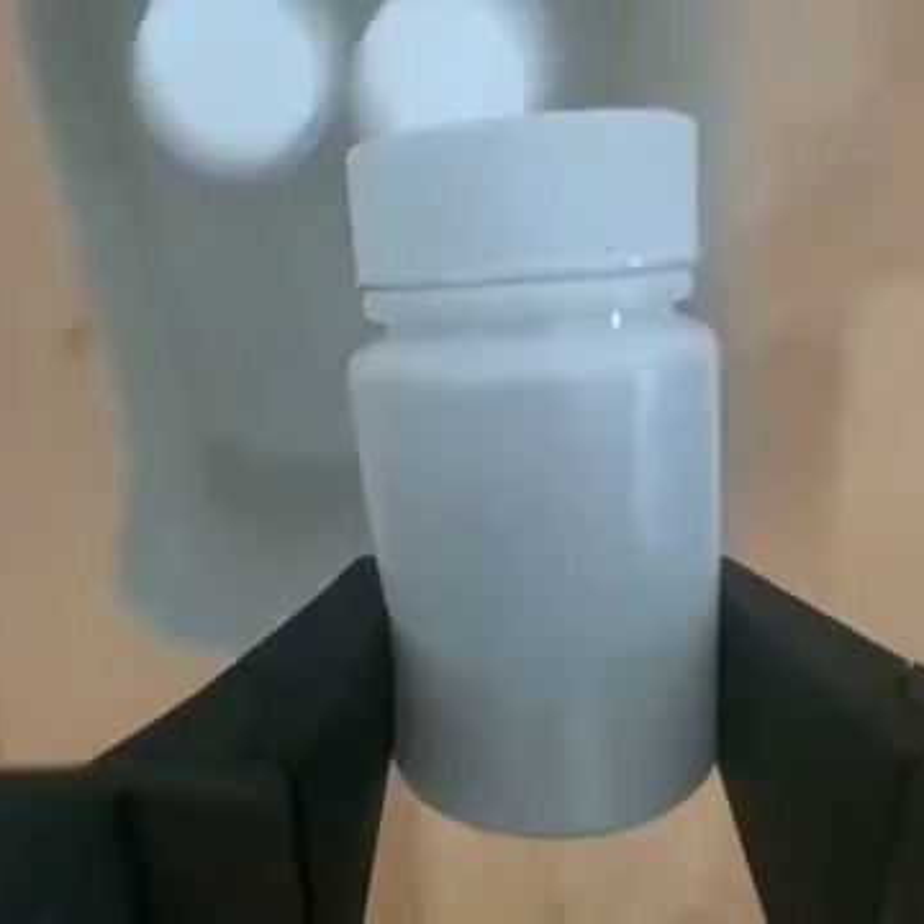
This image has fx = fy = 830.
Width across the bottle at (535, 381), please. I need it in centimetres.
About 4 centimetres.
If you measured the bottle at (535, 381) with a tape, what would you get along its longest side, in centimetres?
About 7 centimetres.
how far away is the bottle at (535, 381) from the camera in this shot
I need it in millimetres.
About 78 millimetres.
